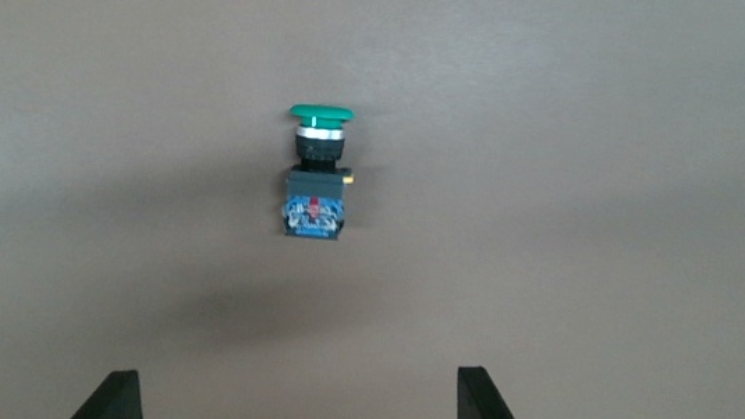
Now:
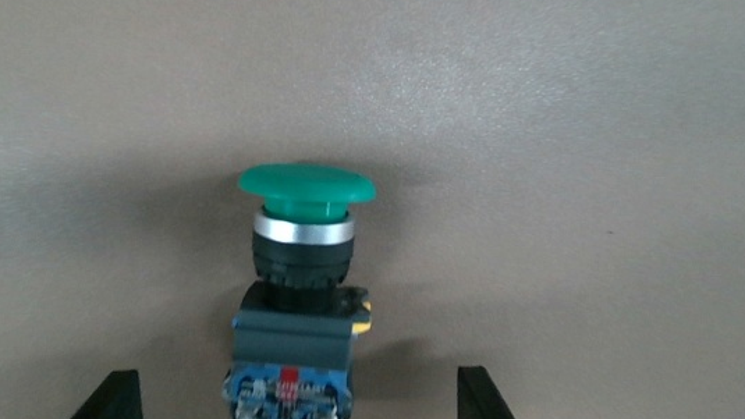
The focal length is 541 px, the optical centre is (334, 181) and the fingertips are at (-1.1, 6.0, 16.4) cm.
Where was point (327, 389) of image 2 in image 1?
[332, 208]
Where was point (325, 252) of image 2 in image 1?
[331, 143]
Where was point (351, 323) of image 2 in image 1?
[343, 177]
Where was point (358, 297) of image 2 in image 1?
[347, 171]
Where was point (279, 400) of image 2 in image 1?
[309, 213]
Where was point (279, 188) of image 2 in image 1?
[309, 112]
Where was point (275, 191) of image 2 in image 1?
[307, 113]
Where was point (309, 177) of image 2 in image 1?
[324, 108]
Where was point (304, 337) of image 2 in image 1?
[321, 183]
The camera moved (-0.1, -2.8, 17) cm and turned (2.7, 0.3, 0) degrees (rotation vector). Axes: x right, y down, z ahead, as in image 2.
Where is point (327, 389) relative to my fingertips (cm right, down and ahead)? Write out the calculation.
Match in image 1: (332, 208)
Lens distortion: small
With the camera's turn undone = (332, 208) rotated by (-2.7, -0.3, 0) degrees = (329, 234)
Shift in y = 234 - 389 = -155 px
Pixels from centre = 234 - 181 = 53 px
Depth = (focal length × move down - pixels from centre × move ahead) / shift = (541 × (-2.8) - 53 × 17) / (-155) = (-1514.8 - 901) / (-155) = -2415.8 / (-155) = 15.6 cm
Right of the camera = (x - centre x) × depth / focal length = (327 - 334) × 15.6 / 541 = -0.2 cm
Down from the camera = (y - centre y) × depth / focal length = (389 - 181) × 15.6 / 541 = 6.0 cm
From the fingertips = (right, down, depth) - fingertips = (-0.2, 6.0, 15.6) - (-1.1, 6.0, 16.4) = (0.9, 0.0, -0.8) cm
Between the fingers? yes
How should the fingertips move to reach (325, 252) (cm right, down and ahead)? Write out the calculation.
Match in image 1: (331, 143)
Lens distortion: small
With the camera's turn undone = (331, 143) rotated by (-2.7, -0.3, 0) degrees = (328, 169)
Shift in y = 169 - 252 = -83 px
Pixels from centre = 169 - 181 = -12 px
Depth = (focal length × move down - pixels from centre × move ahead) / shift = (541 × (-2.8) - (-12) × 17) / (-83) = (-1514.8 - (-204)) / (-83) = -1310.8 / (-83) = 15.8 cm
Right of the camera = (x - centre x) × depth / focal length = (325 - 334) × 15.8 / 541 = -0.3 cm
Down from the camera = (y - centre y) × depth / focal length = (252 - 181) × 15.8 / 541 = 2.1 cm
From the fingertips = (right, down, depth) - fingertips = (-0.3, 2.1, 15.8) - (-1.1, 6.0, 16.4) = (0.8, -3.9, -0.6) cm
Between the fingers? no
